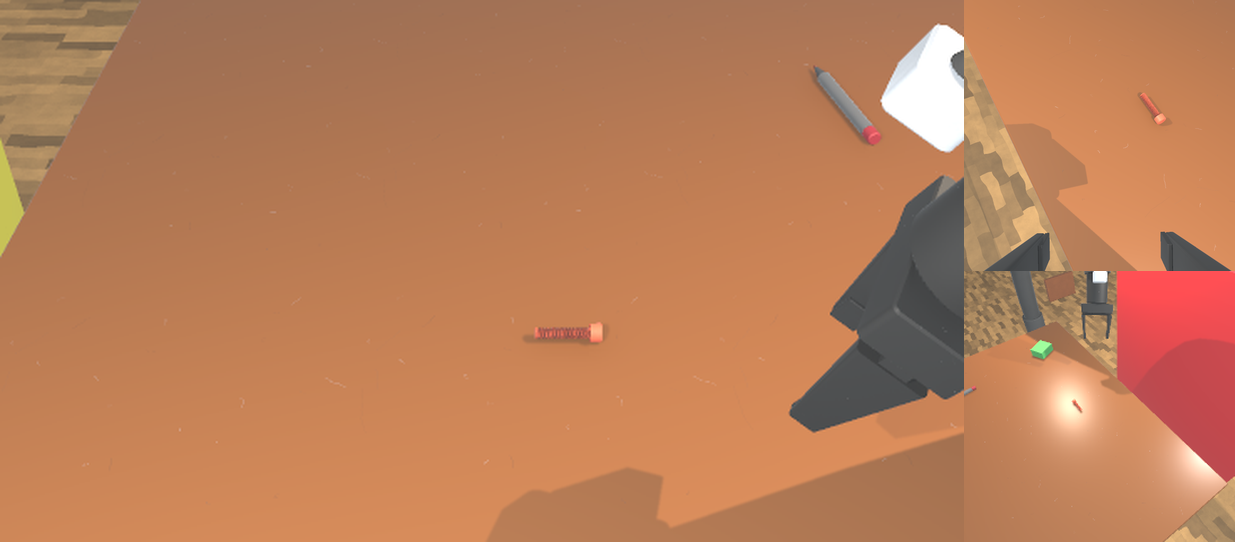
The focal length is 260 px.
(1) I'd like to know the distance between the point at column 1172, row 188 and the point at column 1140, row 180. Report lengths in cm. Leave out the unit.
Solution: 3.6
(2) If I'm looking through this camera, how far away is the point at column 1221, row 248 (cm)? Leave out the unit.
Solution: 26.5
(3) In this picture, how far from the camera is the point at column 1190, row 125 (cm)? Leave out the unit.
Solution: 32.8
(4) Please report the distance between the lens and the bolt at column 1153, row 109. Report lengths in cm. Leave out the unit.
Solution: 32.0
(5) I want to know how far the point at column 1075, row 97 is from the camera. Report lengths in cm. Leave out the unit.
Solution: 32.6
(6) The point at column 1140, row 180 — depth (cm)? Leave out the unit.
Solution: 28.8
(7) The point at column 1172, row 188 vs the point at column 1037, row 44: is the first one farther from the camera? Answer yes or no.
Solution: No.
